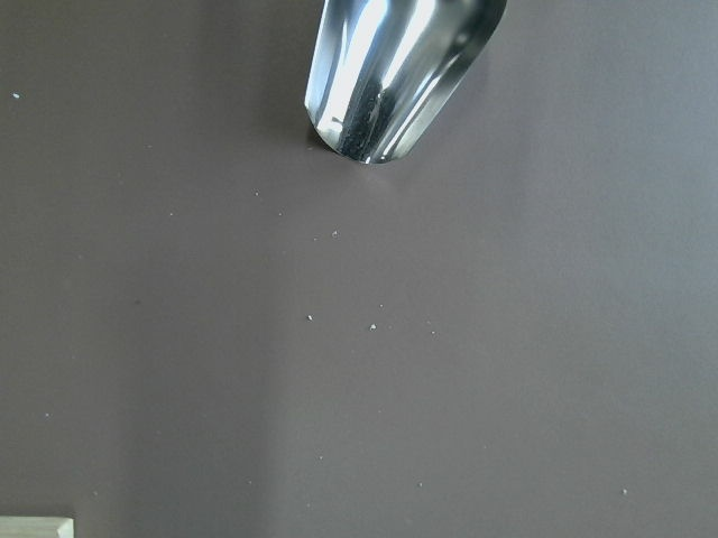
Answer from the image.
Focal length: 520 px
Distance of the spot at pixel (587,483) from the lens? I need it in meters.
Around 0.327 meters.
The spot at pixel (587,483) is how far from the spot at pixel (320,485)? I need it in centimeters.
Around 16.8 centimeters.
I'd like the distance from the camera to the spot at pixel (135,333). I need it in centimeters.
Around 31.8 centimeters.
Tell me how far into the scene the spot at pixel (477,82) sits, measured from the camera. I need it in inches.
Around 12.7 inches.
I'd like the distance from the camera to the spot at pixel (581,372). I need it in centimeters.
Around 32.6 centimeters.
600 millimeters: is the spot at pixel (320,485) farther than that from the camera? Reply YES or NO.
NO.
